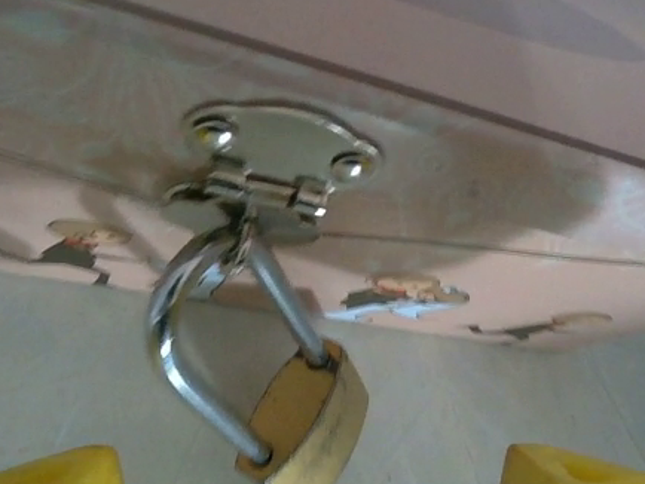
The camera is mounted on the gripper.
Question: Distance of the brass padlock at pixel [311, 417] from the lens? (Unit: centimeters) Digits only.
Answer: 10.6

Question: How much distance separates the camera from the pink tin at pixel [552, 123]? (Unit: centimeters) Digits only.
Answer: 6.8

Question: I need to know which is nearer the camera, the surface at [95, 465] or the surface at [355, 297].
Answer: surface at [95, 465]

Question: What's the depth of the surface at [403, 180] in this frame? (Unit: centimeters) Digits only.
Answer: 7.4

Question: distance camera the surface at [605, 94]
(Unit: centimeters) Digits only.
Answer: 7.4

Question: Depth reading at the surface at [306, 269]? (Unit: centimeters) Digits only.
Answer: 10.8

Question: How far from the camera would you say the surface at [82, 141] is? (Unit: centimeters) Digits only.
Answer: 6.8

